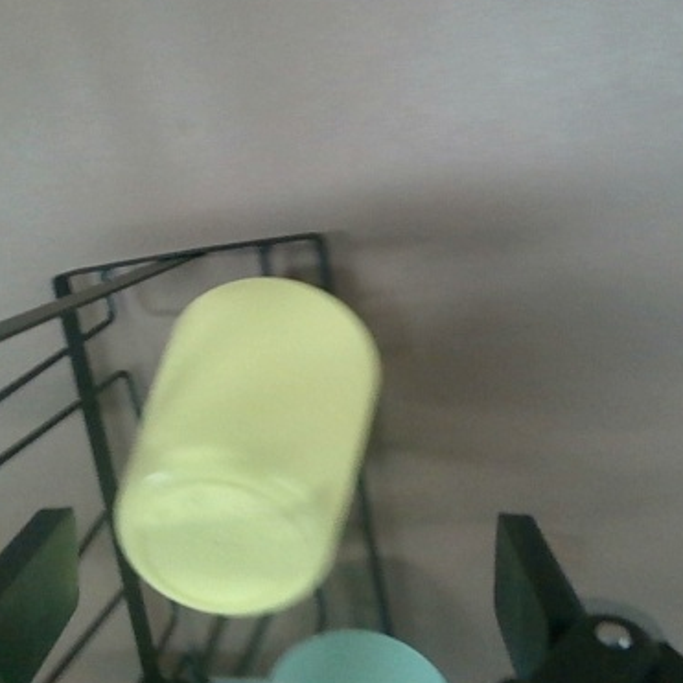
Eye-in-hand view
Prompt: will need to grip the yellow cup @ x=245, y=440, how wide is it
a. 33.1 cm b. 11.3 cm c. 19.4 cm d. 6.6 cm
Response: d. 6.6 cm

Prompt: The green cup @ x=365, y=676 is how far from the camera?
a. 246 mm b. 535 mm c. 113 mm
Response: a. 246 mm

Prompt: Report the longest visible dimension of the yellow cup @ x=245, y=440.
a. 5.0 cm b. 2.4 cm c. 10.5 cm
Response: c. 10.5 cm

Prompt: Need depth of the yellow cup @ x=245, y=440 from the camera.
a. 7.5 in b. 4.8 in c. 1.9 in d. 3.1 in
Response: a. 7.5 in

